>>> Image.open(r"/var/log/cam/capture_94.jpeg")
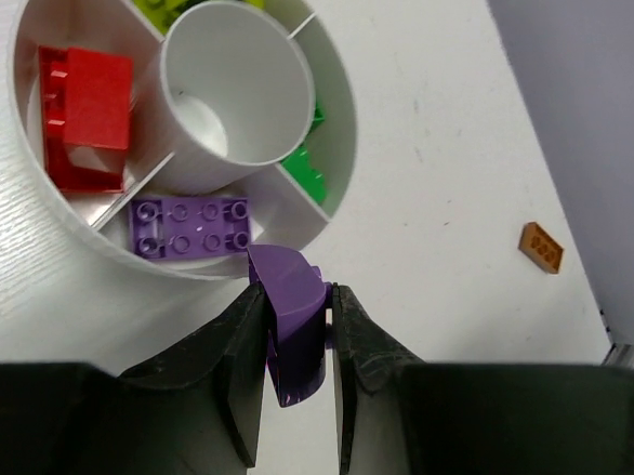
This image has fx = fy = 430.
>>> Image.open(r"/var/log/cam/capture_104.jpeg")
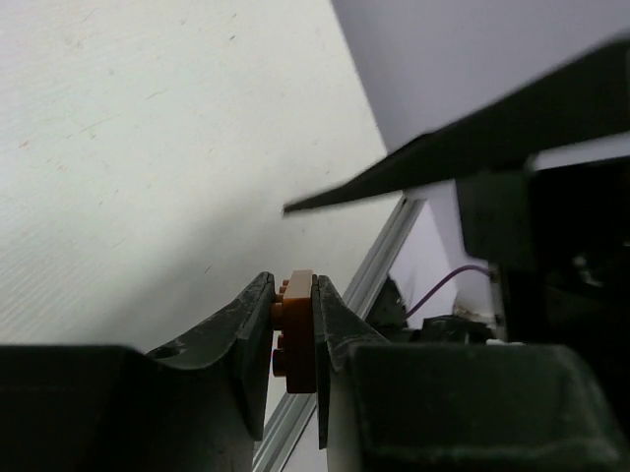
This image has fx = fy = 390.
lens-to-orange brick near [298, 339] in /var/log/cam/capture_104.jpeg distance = 11.7 centimetres.
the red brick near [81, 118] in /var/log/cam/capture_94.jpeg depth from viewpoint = 13.6 centimetres.
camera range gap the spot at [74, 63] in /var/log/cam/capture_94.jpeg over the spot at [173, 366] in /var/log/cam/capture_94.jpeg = 6.0 centimetres.
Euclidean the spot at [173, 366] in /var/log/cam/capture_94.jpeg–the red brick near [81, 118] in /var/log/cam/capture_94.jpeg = 10.0 centimetres.
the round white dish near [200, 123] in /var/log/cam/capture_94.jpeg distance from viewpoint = 23.3 centimetres.
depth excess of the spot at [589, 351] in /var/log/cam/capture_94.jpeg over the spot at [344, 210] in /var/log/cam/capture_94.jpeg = 19.6 centimetres.
